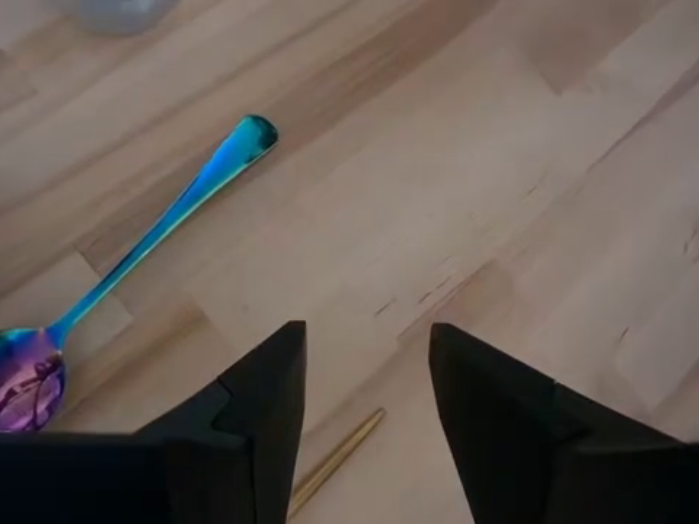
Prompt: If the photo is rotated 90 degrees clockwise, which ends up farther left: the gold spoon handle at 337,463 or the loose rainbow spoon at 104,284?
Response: The gold spoon handle

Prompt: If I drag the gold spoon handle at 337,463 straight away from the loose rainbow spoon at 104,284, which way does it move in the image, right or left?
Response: Right

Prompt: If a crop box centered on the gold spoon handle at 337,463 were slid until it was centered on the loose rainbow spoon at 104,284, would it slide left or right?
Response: Left

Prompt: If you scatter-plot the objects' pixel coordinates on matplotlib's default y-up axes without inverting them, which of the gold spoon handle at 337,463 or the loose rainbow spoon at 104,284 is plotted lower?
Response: The loose rainbow spoon

